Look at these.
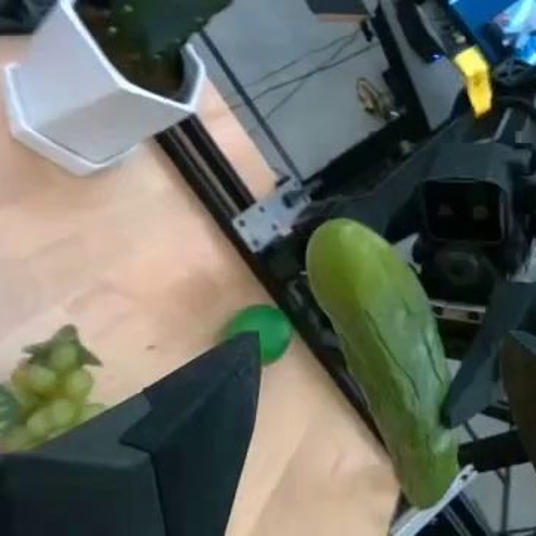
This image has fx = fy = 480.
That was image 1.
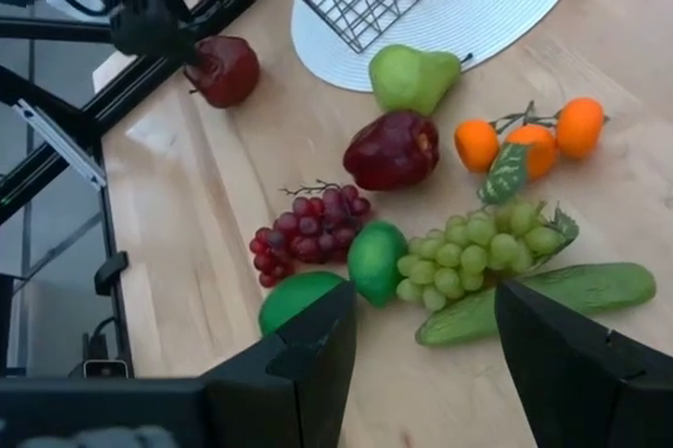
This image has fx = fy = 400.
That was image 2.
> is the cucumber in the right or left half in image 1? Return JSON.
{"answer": "right"}
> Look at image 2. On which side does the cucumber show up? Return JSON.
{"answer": "right"}
